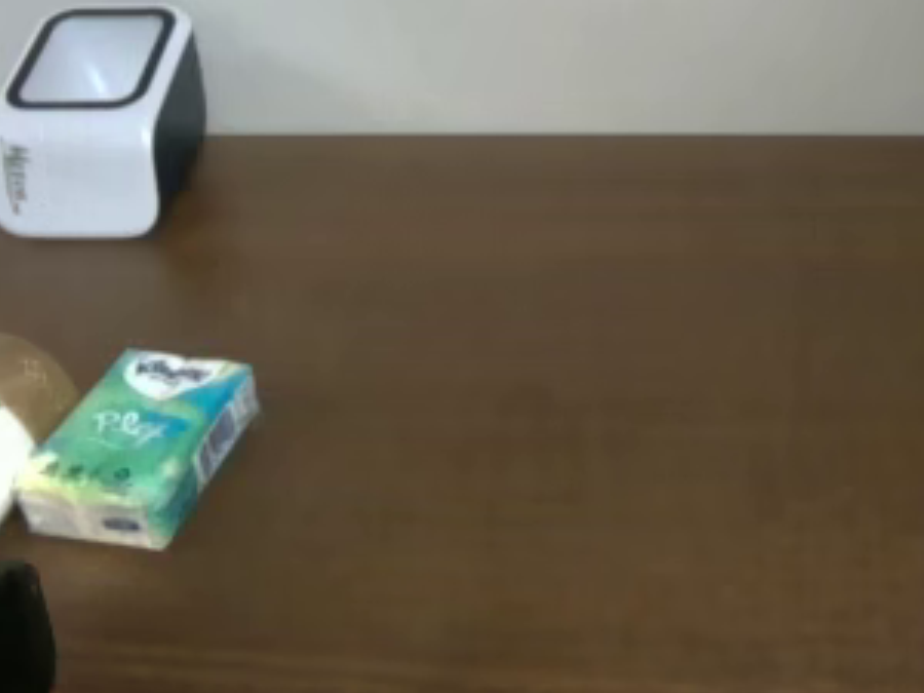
- What is the depth value of the teal packet located at (121,469)?
(A) 0.67 metres
(B) 0.32 metres
- (B) 0.32 metres
- width of the teal packet located at (121,469)?
(A) 0.08 metres
(B) 0.05 metres
- (B) 0.05 metres
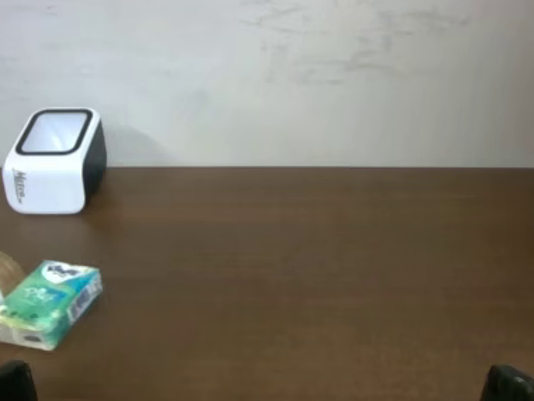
- What is the depth value of the teal packet?
(A) 0.17 metres
(B) 0.33 metres
(C) 0.09 metres
(D) 0.05 metres
- (B) 0.33 metres
- width of the white barcode scanner?
(A) 0.11 metres
(B) 0.44 metres
(C) 0.28 metres
(D) 0.18 metres
- (A) 0.11 metres
